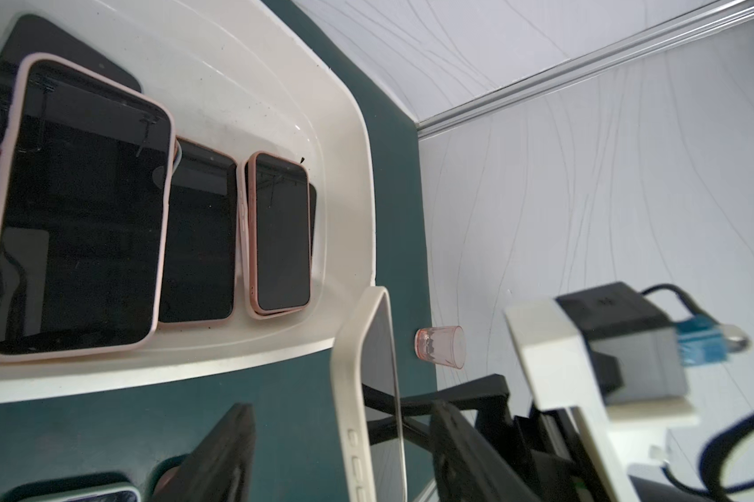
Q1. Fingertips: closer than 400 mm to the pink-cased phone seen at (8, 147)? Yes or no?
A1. yes

